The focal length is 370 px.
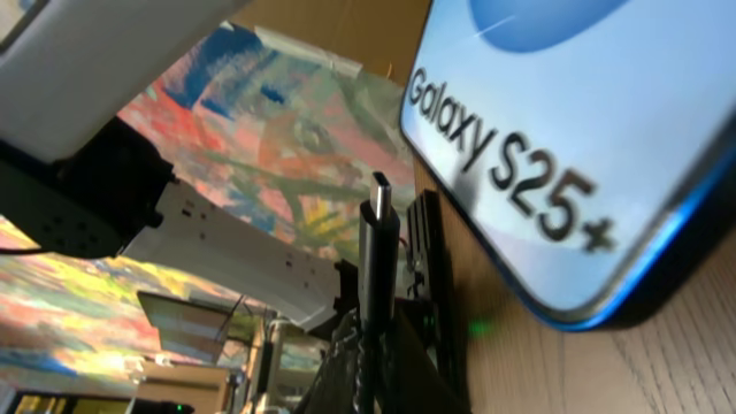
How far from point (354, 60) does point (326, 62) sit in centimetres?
6.3

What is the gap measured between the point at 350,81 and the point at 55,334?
119.17 inches

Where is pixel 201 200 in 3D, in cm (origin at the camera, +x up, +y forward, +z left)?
(0.4, 32.4, 14.1)

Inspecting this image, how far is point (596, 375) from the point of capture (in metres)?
0.272

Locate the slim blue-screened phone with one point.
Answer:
(575, 150)

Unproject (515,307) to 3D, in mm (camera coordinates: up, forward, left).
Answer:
(-99, 361, -147)

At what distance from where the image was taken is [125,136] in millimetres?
286

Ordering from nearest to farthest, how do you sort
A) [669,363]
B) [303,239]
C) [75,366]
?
[669,363]
[303,239]
[75,366]

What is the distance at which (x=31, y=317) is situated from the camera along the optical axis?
7.782 feet

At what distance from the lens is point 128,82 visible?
0.206 meters

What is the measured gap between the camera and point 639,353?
24.8 cm

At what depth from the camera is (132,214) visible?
0.281m

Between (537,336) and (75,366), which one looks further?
(75,366)

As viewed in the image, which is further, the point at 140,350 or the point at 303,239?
the point at 140,350

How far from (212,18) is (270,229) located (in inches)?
49.01

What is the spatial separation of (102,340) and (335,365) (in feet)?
11.154

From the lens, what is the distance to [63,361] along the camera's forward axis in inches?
127.06

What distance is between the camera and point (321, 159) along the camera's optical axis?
1070 millimetres
